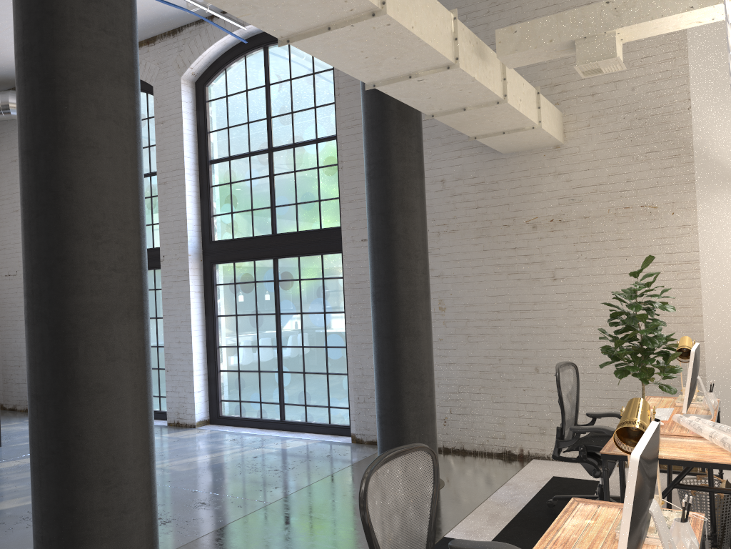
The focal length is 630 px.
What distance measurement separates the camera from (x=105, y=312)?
8.92ft

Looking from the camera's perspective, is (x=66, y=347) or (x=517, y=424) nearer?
(x=66, y=347)

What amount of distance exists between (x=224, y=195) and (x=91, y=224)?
605 cm

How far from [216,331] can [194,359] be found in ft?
1.55

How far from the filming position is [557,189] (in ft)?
19.7

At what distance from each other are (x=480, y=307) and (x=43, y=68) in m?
4.66

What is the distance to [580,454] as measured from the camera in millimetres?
4379

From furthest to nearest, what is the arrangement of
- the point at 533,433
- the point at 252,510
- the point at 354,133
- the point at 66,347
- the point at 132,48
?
the point at 354,133, the point at 533,433, the point at 252,510, the point at 132,48, the point at 66,347

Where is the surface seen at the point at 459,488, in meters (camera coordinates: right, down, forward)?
(0.80, 1.73, 5.37)

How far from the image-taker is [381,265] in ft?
17.6

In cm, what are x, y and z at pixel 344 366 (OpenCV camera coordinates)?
(-25, 99, 766)

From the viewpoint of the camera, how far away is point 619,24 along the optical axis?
3548mm

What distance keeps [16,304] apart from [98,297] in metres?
9.24

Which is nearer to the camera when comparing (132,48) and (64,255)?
(64,255)

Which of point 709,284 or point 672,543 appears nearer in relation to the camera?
point 672,543

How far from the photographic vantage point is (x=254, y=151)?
8341 mm

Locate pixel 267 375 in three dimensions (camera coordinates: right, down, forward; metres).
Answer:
(-1.28, 1.19, 8.28)

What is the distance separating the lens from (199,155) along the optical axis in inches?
345

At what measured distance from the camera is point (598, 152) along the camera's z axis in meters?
5.82

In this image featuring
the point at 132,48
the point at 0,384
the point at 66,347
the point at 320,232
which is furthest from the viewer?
the point at 0,384

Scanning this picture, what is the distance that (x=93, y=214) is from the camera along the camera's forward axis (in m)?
2.71

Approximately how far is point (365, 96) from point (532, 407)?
10.9 feet

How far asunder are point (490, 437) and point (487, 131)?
3.03 m
